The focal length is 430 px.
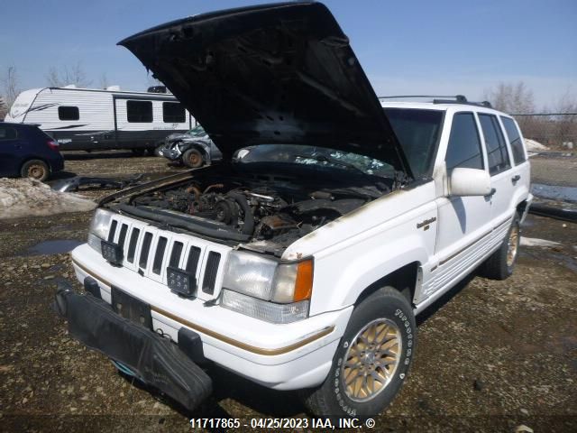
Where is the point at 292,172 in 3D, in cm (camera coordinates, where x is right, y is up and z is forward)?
(3, 37, 359)

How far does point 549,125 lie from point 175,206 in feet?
80.5

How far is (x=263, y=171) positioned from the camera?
378cm

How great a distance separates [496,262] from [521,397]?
83.4 inches

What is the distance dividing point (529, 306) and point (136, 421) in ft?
12.2

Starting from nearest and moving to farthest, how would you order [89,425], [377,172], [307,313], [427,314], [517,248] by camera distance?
[307,313], [89,425], [377,172], [427,314], [517,248]

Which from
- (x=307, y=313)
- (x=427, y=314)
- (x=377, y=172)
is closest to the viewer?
(x=307, y=313)

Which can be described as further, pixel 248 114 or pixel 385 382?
pixel 248 114

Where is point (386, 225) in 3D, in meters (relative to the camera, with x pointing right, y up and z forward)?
(0.57, -0.05, 2.49)

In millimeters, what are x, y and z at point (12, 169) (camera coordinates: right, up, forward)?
(-7068, 1211, 10938)

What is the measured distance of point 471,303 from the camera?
4223mm

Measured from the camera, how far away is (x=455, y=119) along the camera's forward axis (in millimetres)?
3396

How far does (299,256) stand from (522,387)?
2.03m

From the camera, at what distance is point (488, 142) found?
3.91m

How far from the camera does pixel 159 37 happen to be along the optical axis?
2850 mm

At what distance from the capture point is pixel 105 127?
17.4 metres

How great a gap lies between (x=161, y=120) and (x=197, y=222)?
57.0 feet

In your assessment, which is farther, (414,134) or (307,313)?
(414,134)

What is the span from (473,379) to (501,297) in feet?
5.60

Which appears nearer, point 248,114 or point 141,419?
point 141,419

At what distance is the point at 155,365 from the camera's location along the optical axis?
209cm

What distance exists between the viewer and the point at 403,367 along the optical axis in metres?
2.73

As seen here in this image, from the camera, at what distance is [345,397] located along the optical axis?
2.37 m
